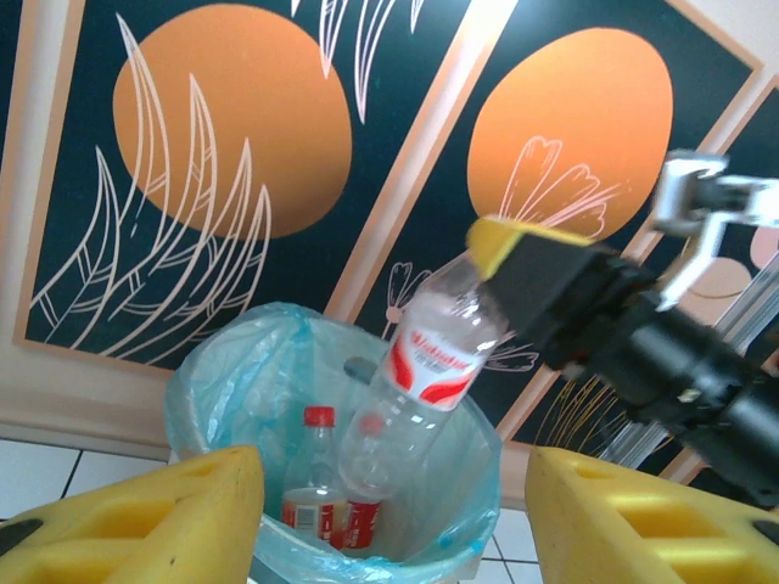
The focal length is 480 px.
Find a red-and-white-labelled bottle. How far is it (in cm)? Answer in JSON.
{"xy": [453, 323], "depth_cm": 29.2}
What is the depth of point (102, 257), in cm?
51.1
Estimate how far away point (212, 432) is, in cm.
38.9
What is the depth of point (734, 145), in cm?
60.9
